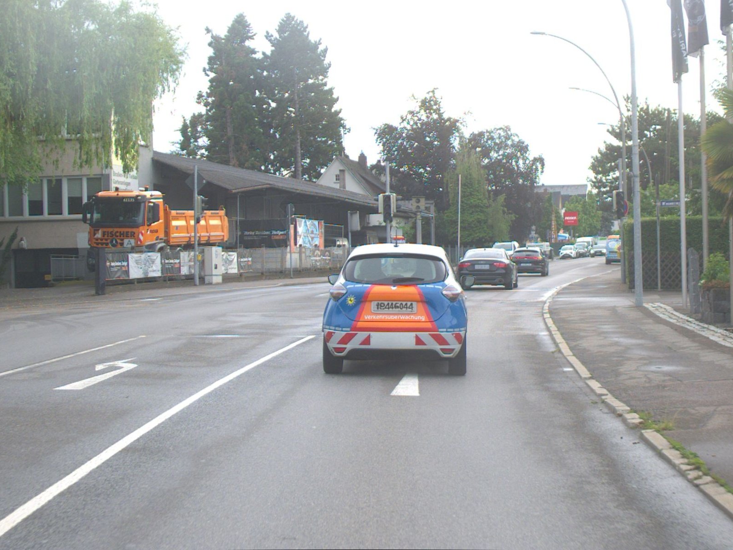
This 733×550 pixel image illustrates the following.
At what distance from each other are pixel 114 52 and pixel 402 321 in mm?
32175

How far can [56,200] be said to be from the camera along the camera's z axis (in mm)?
63731

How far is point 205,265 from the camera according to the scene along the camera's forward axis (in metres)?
56.2

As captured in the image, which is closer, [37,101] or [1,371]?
[1,371]

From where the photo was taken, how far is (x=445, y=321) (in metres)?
17.6

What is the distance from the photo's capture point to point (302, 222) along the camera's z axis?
242ft

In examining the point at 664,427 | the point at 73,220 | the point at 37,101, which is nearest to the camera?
the point at 664,427

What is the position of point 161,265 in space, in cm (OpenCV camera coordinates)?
(-680, -31, 5193)

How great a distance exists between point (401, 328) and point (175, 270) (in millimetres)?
40178

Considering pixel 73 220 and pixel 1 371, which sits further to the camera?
pixel 73 220

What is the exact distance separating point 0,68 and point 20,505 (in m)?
37.4

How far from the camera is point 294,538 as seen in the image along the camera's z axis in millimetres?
8005

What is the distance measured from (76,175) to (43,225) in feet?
8.16

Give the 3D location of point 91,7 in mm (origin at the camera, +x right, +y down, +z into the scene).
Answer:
(-8352, -8078, 47541)

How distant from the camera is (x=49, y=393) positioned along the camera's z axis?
15.1m

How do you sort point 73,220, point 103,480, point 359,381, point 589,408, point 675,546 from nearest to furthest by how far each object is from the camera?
point 675,546
point 103,480
point 589,408
point 359,381
point 73,220

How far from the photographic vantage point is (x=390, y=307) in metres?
17.6

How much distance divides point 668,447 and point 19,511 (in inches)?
196

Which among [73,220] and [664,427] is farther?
[73,220]

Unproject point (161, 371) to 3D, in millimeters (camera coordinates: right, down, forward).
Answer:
(-2334, 1096, 17892)

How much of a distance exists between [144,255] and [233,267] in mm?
8413

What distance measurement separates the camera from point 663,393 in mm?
14969

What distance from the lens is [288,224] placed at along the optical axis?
73.7 metres
